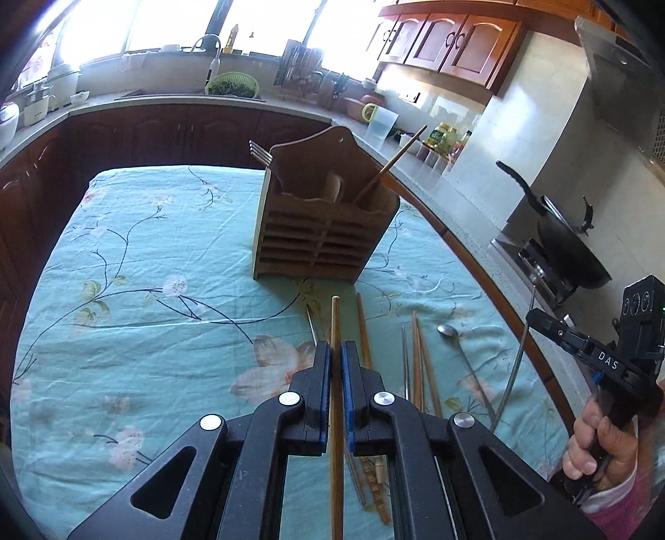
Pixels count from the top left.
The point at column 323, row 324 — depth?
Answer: 0.322 m
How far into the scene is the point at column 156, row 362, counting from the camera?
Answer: 0.211 m
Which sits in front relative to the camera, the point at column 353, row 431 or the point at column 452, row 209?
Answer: the point at column 353, row 431
